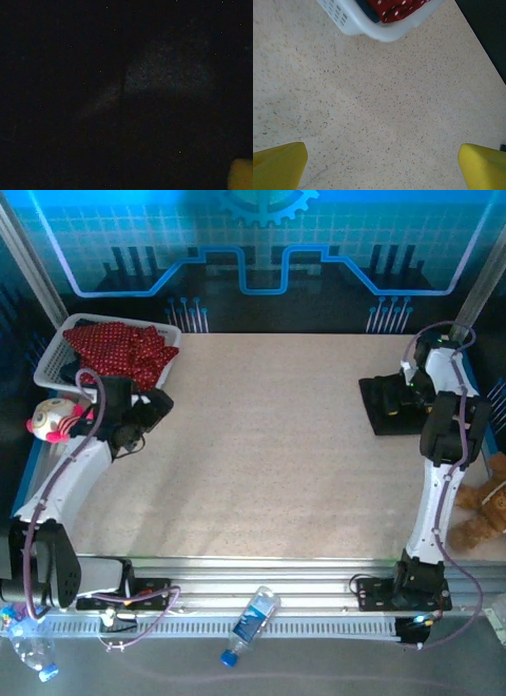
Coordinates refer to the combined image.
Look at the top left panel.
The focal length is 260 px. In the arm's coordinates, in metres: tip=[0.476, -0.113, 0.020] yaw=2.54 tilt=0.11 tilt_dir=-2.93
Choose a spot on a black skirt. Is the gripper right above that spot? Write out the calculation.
Black skirt: at (82, 47)
Going straight down, the gripper lands at: (97, 153)
Offset right in the image ~ -0.004 m
Offset up in the image ~ 0.042 m
Image right, in the arm's axes = (cos(yaw), sin(yaw)) = (cos(2.54), sin(2.54)) = (-0.824, 0.566)
Image up, in the arm's axes = (-sin(yaw), cos(yaw)) = (-0.566, -0.824)
Move = offset right * image right + offset up * image up = -0.004 * (-0.824, 0.566) + 0.042 * (-0.566, -0.824) = (-0.020, -0.037) m
Target = tip + move = (0.476, -0.113) + (-0.020, -0.037) = (0.456, -0.150) m
Distance to move = sqrt((-0.020)**2 + (-0.037)**2) = 0.042 m
Lined up (within 0.02 m)? 0.042 >= 0.02, so no
